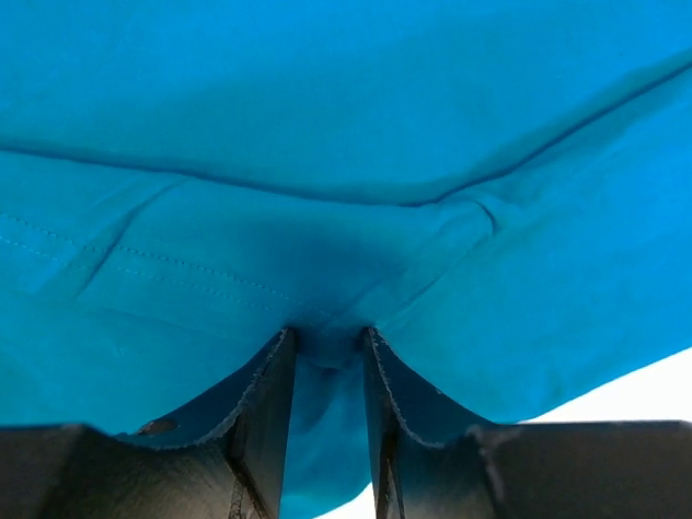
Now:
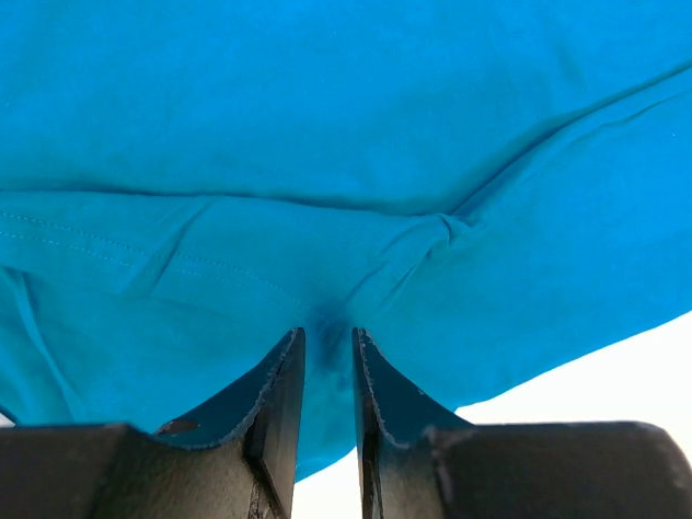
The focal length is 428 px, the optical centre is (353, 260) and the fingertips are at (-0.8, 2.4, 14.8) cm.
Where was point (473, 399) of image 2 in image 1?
[515, 416]
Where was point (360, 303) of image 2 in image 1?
[371, 305]
